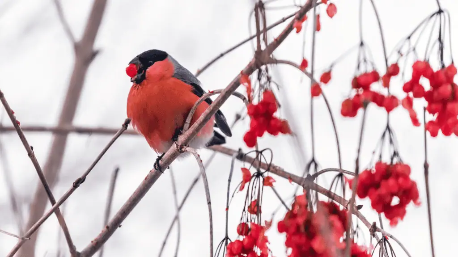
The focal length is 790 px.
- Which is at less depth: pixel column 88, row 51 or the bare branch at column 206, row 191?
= bare branch at column 206, row 191
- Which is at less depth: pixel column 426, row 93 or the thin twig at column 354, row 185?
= thin twig at column 354, row 185
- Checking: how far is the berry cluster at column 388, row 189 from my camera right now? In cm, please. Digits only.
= 69.6
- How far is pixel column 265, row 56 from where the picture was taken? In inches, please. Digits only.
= 28.0
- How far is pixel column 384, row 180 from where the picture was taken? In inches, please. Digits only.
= 27.8
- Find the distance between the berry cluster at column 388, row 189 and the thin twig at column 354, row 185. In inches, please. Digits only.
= 3.2
